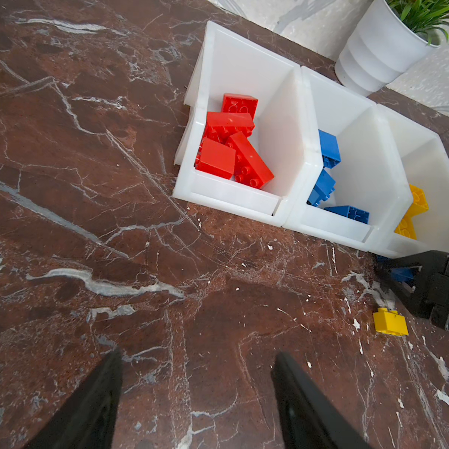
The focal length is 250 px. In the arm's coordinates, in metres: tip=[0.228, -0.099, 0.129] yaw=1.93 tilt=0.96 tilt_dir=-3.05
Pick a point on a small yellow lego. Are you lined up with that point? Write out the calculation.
Small yellow lego: at (389, 321)
Going straight down, the gripper lands at: (139, 361)
Error right in the picture ≈ 0.274 m
Error up in the picture ≈ 0.032 m
Picture right, in the arm's axes = (cos(yaw), sin(yaw)) = (cos(1.93), sin(1.93)) = (-0.352, 0.936)
Picture up, in the arm's axes = (-sin(yaw), cos(yaw)) = (-0.936, -0.352)
Move = error right × picture right + error up × picture up = 0.274 × (-0.352, 0.936) + 0.032 × (-0.936, -0.352) = (-0.126, 0.245) m
Target = tip + move = (0.228, -0.099) + (-0.126, 0.245) = (0.102, 0.146) m
Length of the move = √((-0.126)² + 0.245²) = 0.276 m
Lined up (within 0.02 m)? 0.276 ≥ 0.02, so no
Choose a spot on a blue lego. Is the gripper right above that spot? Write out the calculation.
Blue lego: at (329, 144)
Going straight down, the gripper lands at: (139, 361)
Error right in the picture ≈ 0.204 m
Error up in the picture ≈ 0.221 m
Picture right, in the arm's axes = (cos(yaw), sin(yaw)) = (cos(1.93), sin(1.93)) = (-0.352, 0.936)
Picture up, in the arm's axes = (-sin(yaw), cos(yaw)) = (-0.936, -0.352)
Move = error right × picture right + error up × picture up = 0.204 × (-0.352, 0.936) + 0.221 × (-0.936, -0.352) = (-0.279, 0.113) m
Target = tip + move = (0.228, -0.099) + (-0.279, 0.113) = (-0.051, 0.014) m
Length of the move = √((-0.279)² + 0.113²) = 0.301 m
Lined up (within 0.02 m)? 0.301 ≥ 0.02, so no
